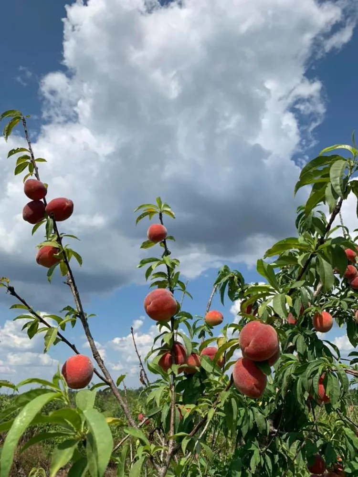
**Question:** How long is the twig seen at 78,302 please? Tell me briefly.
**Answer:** It's 669 millimetres long.

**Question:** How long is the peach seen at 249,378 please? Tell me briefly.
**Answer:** It's 77 millimetres long.

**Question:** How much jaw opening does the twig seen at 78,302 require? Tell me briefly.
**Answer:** 11 millimetres or so.

